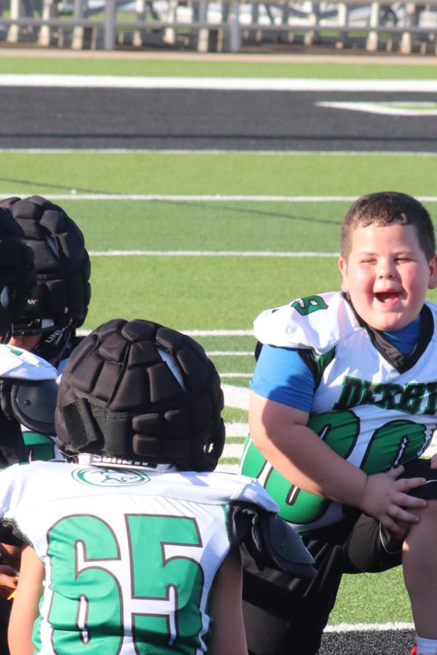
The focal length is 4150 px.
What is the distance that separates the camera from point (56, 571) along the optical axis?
7304 mm

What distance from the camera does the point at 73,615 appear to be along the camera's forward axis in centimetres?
726

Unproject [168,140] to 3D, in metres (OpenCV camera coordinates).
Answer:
(-0.38, -1.44, 31.88)

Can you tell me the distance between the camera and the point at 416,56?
53.7 metres

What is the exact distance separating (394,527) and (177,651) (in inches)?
78.1

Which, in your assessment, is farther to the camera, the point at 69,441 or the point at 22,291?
the point at 22,291

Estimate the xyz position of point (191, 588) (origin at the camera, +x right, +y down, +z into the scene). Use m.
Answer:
(-0.05, 0.46, 7.27)

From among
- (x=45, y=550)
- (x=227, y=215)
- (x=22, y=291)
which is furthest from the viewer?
(x=227, y=215)

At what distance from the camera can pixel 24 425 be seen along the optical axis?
8233 mm

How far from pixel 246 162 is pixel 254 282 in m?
9.73

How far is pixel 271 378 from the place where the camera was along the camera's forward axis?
9.44 meters

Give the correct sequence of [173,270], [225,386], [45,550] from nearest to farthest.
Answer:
1. [45,550]
2. [225,386]
3. [173,270]

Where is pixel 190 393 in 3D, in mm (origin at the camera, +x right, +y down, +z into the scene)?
(-49, 115, 7243)

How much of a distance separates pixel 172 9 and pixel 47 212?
45.2 m

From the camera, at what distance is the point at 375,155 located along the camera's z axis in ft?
101

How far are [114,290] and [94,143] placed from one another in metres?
11.6

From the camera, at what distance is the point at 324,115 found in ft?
120

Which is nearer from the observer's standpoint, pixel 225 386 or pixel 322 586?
pixel 322 586

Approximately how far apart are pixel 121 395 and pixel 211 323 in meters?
10.7

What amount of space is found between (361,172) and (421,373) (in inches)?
762

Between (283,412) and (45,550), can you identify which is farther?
(283,412)

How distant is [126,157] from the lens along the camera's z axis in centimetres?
2947

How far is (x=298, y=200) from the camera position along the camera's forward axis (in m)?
26.2
